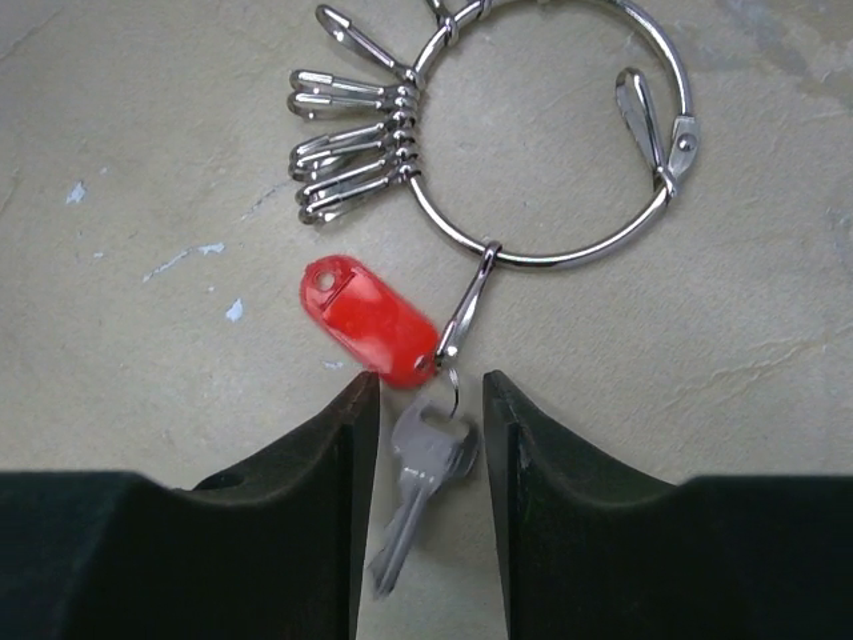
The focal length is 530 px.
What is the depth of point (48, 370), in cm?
17.6
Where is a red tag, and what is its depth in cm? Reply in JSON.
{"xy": [367, 320], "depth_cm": 15.3}
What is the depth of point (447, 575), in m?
0.15
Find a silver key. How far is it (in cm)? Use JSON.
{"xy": [420, 480], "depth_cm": 14.4}
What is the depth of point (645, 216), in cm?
14.4
